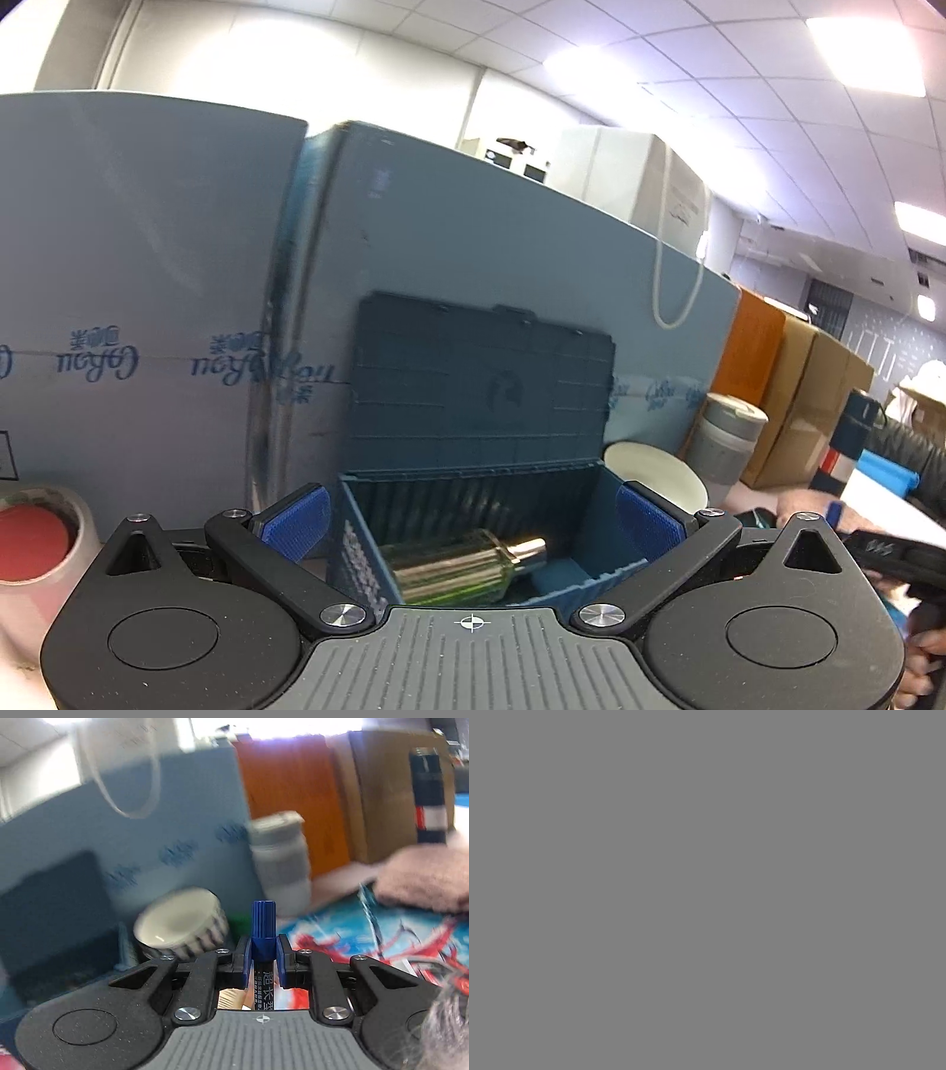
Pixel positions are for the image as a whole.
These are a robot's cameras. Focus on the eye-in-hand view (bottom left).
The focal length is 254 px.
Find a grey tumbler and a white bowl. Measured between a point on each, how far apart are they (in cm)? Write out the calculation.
Grey tumbler: at (282, 865), depth ~ 34.7 cm
White bowl: at (179, 926), depth ~ 29.7 cm
Difference in the image plane ~ 15.1 cm
Depth difference = 34.7 - 29.7 = 5.0 cm
Distance = sqrt(difference in the image plane**2 + depth difference**2) = sqrt(15.1**2 + 5.0**2) = 15.9 cm
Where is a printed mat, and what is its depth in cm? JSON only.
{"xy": [423, 943], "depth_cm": 25.0}
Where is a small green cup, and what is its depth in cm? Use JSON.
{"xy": [241, 923], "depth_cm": 33.1}
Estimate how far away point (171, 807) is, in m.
0.316
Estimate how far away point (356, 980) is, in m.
0.079
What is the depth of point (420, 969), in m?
0.218
